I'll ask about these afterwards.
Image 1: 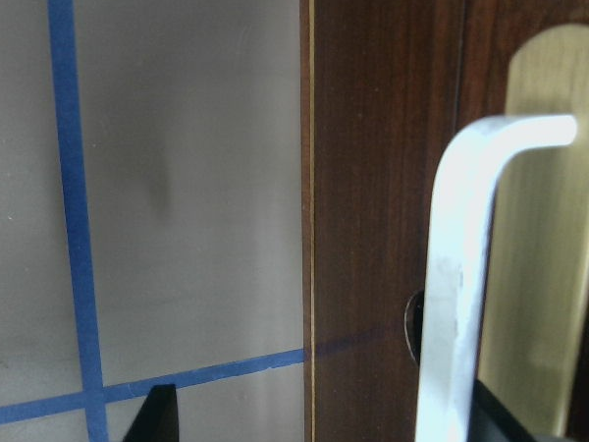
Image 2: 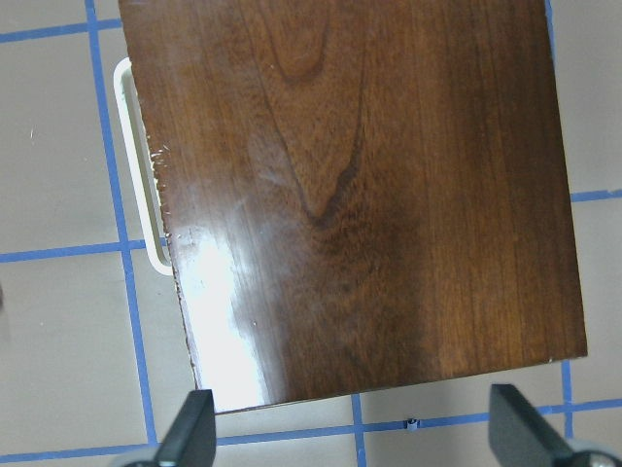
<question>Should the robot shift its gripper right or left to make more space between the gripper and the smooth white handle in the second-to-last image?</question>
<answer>Left.</answer>
